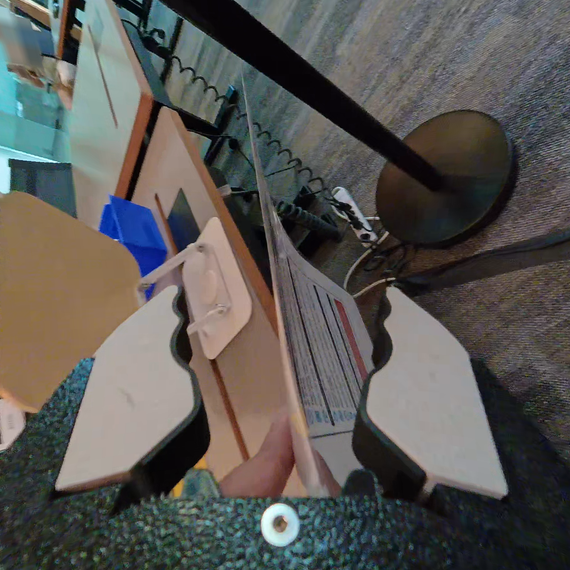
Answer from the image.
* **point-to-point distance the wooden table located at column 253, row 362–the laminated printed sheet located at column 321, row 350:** 0.274 meters
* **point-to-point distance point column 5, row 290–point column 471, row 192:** 0.992 meters
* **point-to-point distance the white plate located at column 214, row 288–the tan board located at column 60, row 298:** 0.222 meters
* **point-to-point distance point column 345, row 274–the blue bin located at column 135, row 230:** 0.773 meters
